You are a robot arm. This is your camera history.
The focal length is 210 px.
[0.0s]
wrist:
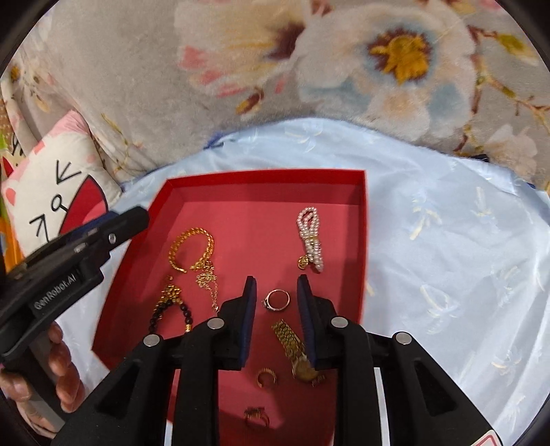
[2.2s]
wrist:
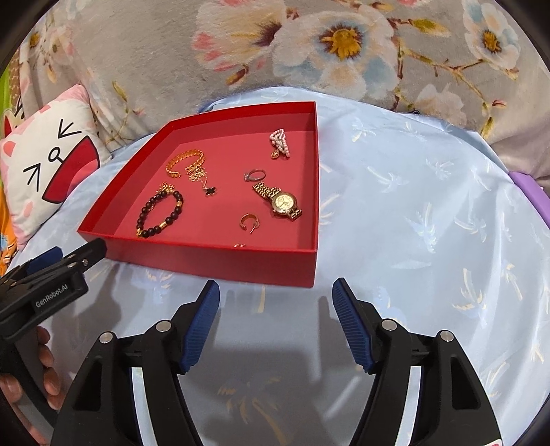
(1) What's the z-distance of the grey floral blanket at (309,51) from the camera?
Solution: 0.258 m.
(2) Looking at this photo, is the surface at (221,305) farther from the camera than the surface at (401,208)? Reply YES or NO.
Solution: NO.
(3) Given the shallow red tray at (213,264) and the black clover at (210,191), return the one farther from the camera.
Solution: The black clover.
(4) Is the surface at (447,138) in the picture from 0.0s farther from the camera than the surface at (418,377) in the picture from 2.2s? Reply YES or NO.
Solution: YES.
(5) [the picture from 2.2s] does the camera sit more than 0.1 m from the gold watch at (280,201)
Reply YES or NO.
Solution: YES.
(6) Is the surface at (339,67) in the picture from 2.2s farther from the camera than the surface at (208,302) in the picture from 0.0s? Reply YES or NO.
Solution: YES.
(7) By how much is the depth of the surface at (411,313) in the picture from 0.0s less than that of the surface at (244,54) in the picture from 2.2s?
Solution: 0.128 m.
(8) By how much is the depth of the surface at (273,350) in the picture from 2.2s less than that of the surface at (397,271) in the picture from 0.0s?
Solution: 0.049 m.
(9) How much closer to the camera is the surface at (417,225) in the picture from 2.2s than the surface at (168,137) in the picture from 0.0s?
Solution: 0.151 m.
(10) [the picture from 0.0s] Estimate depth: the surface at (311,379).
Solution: 0.133 m.
